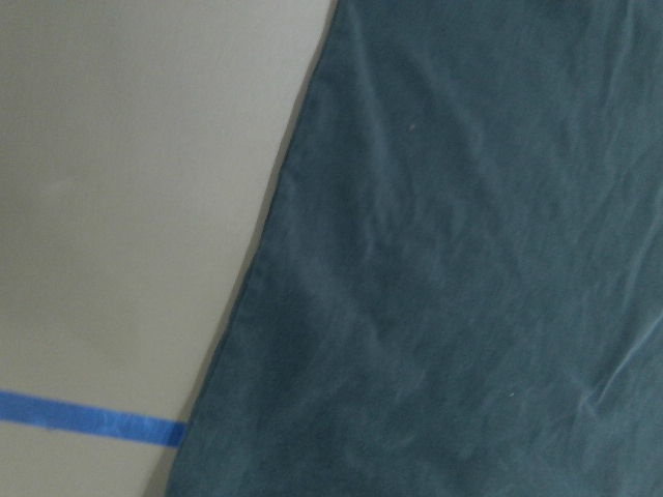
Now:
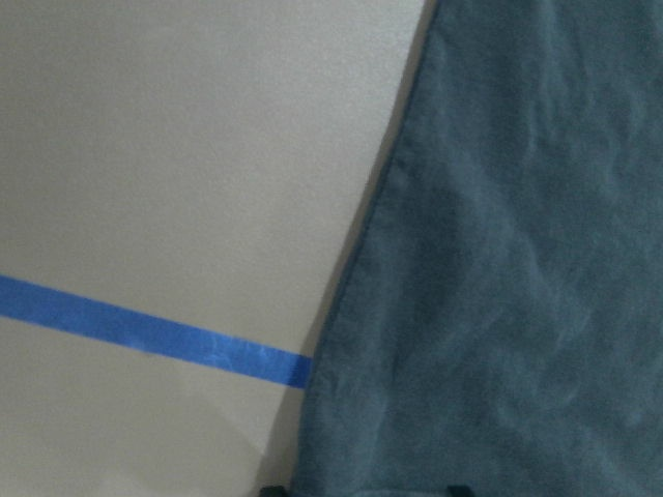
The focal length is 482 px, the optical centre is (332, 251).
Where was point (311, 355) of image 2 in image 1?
[186, 422]
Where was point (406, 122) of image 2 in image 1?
[263, 240]
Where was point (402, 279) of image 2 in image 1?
[262, 359]
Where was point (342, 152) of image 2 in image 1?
[211, 264]
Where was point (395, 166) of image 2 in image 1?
[254, 274]
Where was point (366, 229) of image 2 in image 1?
[231, 323]
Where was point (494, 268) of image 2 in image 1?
[339, 345]
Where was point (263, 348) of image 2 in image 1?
[147, 419]
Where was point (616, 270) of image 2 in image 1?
[445, 339]
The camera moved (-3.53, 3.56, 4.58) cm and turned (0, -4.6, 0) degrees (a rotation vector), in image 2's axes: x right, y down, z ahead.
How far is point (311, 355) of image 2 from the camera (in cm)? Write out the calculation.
In image 1: (186, 422)
Lens distortion: small
Without the rotation = (186, 422) rotated by (0, 4.6, 0) degrees = (227, 418)
Shift in x = 227 - 311 = -84 px
Pixels from centre = 227 - 332 = -105 px
Depth = (focal length * move right - pixels from centre * move ahead) / shift = (482 * (-3.53) - (-105) * 4.58) / (-84) = (-1701.46 - (-480.9)) / (-84) = -1220.56 / (-84) = 14.5 cm
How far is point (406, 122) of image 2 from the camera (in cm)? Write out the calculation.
In image 1: (263, 240)
Lens distortion: small
Without the rotation = (263, 240) rotated by (0, 4.6, 0) degrees = (302, 240)
Shift in y = 240 - 122 = 118 px
Pixels from centre = 240 - 251 = -11 px
Depth = (focal length * move down - pixels from centre * move ahead) / shift = (482 * 3.56 - (-11) * 4.58) / 118 = (1715.92 - (-50.38)) / 118 = 1766.3 / 118 = 15.0 cm
